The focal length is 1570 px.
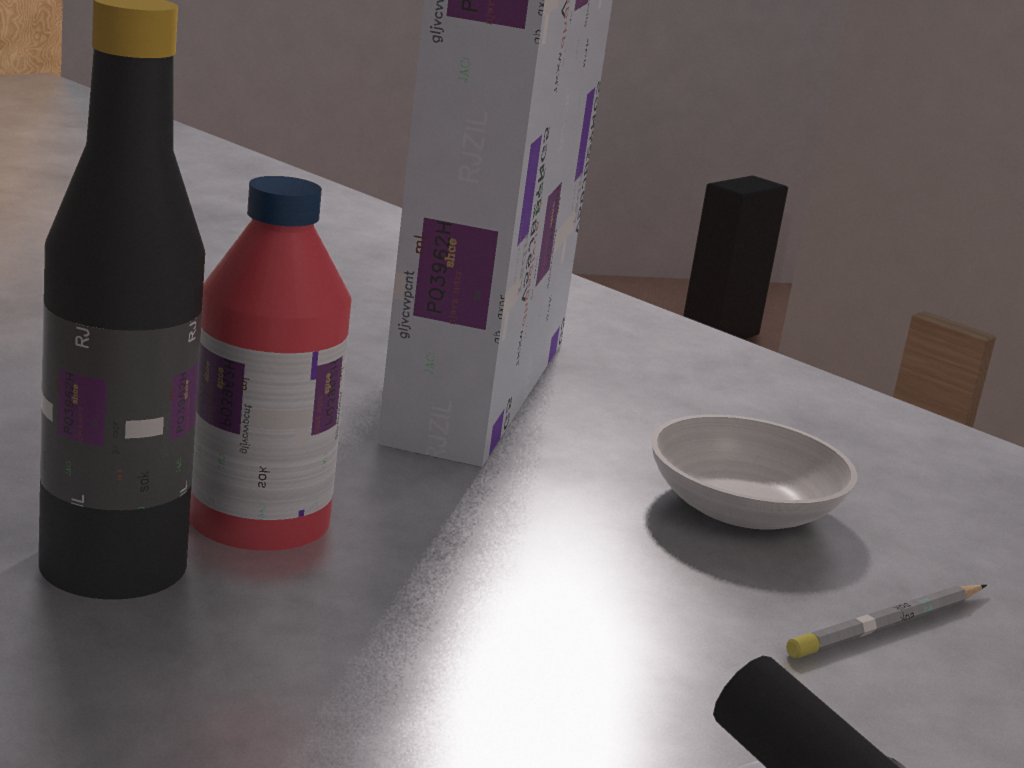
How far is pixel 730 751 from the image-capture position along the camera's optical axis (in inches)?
23.04

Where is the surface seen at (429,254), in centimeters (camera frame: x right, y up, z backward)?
(-4.0, 6.2, -75.8)

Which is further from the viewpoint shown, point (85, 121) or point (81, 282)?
point (85, 121)

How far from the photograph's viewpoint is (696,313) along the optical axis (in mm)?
3706

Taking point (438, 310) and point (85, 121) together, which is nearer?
point (438, 310)

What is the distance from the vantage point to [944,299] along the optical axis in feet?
9.124

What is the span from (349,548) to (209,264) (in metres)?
0.390

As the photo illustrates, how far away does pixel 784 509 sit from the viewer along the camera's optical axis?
733mm

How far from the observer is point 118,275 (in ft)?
1.897

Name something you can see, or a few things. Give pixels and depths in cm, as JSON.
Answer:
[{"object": "pencil", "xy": [879, 620], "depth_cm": 68.1}, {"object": "bowl", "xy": [751, 470], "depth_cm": 81.4}]

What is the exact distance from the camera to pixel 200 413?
67.3cm

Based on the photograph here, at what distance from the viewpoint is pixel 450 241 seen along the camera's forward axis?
753 millimetres

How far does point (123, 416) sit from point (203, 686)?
0.107 metres

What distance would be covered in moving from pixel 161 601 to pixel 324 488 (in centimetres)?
9.2

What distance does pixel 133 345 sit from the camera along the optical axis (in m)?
0.590

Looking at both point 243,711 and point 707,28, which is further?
point 707,28

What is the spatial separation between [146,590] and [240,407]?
0.084 meters

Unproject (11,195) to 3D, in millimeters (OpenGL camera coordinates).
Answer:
(-355, 134, -1115)
